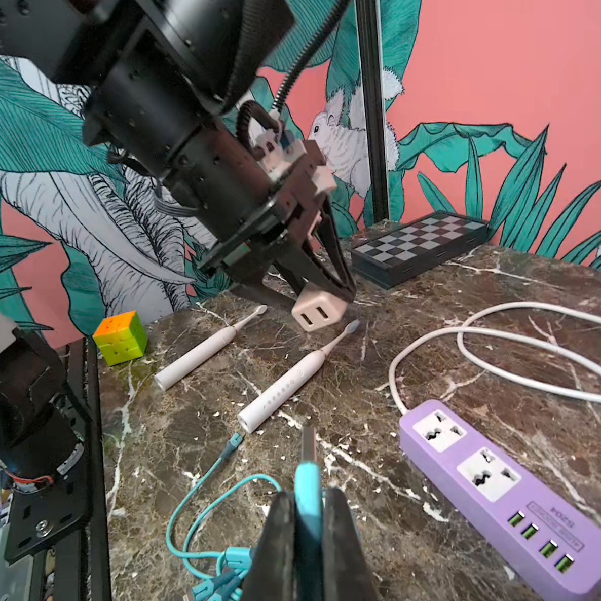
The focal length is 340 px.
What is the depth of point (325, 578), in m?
0.064
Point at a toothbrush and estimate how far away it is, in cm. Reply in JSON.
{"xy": [306, 368], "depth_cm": 42.7}
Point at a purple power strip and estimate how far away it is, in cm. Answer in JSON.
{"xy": [553, 545], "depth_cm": 22.1}
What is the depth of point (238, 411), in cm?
41.4
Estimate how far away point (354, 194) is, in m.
0.871
